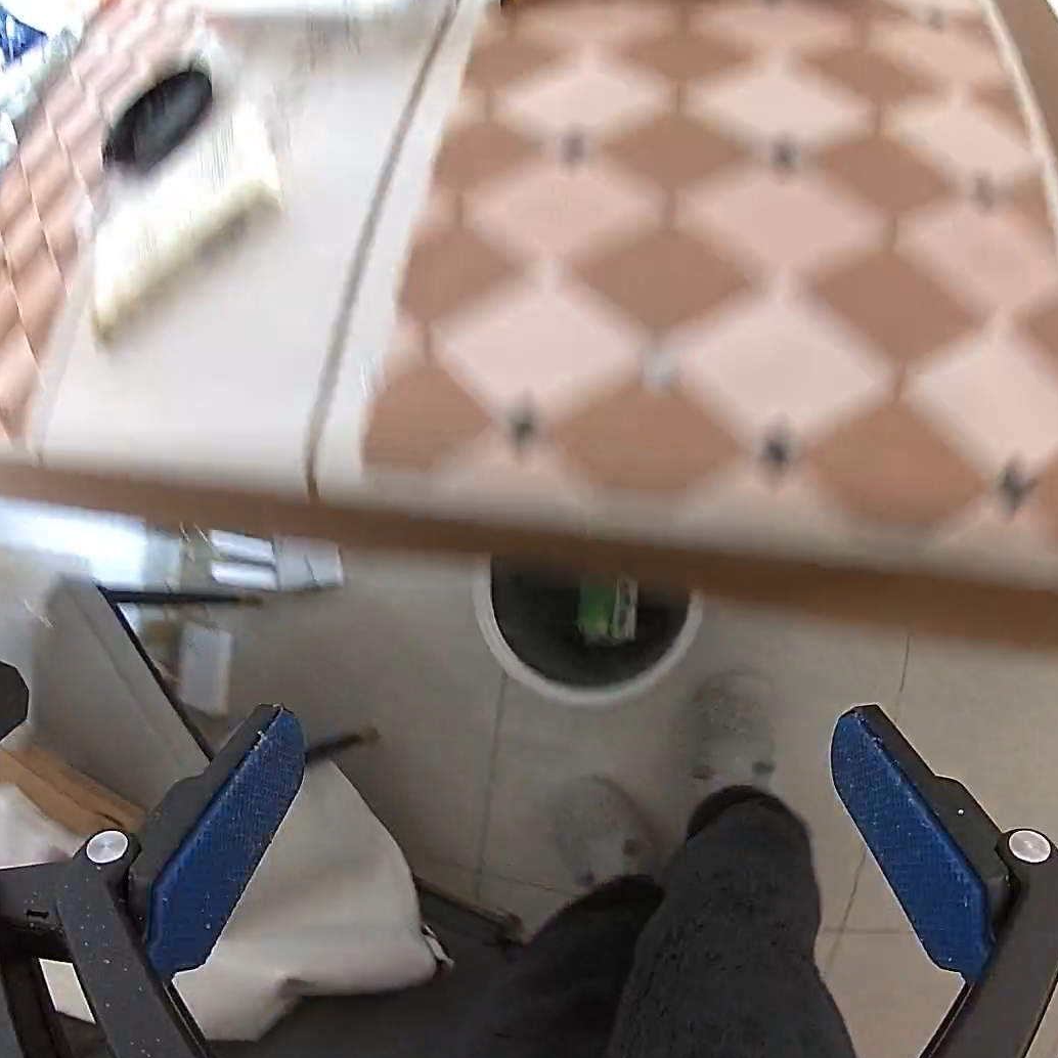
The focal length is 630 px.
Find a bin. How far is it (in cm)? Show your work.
Pixel: (572, 677)
Endpoints: (479, 624), (681, 657)
Apparent size = √((681 - 479)² + (657 - 624)²) = 205 px
Real size ≈ 22.6 cm
Distance from the camera = focal length · real size / apparent size = 630 · 22.6 / 205 = 69.5 cm
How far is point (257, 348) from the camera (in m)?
0.251
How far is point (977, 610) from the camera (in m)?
0.189
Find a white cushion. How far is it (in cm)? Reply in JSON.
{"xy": [327, 899], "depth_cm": 69.8}
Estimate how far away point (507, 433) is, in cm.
22.0
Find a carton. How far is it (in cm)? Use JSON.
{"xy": [608, 608], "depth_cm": 80.1}
